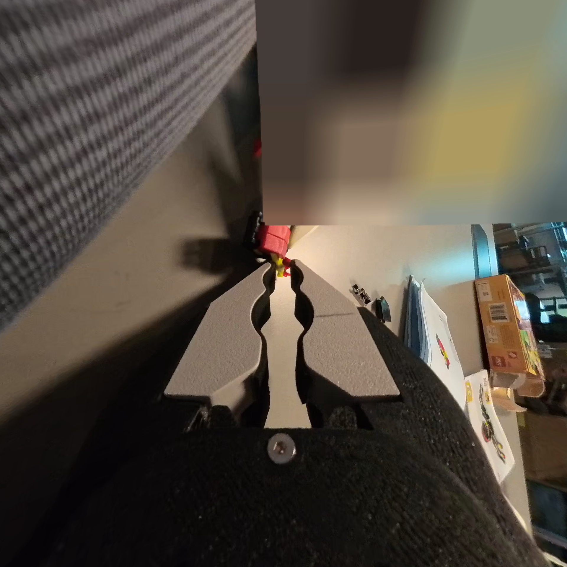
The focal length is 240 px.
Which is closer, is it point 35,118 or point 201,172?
point 35,118

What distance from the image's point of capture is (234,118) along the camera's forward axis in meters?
0.160

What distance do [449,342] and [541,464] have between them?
267.5 centimetres

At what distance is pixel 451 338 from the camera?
0.326 meters

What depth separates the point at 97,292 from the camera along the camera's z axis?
9.9cm

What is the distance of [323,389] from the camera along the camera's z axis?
2.68 inches

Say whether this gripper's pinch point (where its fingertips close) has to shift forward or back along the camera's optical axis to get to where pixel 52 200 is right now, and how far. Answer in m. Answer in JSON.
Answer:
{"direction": "back", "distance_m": 0.119}

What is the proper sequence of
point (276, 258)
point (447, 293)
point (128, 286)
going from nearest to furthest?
point (128, 286) → point (276, 258) → point (447, 293)

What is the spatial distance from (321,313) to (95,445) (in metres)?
0.074

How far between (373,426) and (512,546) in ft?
0.086

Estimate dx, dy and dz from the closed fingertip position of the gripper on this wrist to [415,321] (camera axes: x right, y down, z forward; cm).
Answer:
(14.1, 5.4, 10.0)

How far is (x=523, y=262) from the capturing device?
338.9cm

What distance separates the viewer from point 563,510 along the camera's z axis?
281.8cm

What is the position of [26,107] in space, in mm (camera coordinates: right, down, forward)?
(-29, -20, 27)

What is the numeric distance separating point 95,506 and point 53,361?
0.226 ft

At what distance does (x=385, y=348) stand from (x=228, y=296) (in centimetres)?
6.4

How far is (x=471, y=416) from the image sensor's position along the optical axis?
1.018ft

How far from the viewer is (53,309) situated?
0.296ft

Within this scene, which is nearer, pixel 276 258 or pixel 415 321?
pixel 276 258

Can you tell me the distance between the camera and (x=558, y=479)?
174.6cm

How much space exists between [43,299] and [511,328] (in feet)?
1.764

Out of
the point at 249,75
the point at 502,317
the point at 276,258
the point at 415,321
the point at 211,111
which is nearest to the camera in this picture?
the point at 276,258

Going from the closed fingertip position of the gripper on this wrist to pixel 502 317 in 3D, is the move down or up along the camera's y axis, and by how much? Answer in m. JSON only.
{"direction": "down", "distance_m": 0.069}

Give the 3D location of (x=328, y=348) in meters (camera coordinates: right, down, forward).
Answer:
(0.015, 0.021, 0.078)

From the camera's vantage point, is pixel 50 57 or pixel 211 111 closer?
pixel 50 57

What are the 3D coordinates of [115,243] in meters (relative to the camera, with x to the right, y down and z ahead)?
(-0.075, -0.018, 0.106)

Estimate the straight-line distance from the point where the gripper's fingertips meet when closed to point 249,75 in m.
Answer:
0.144
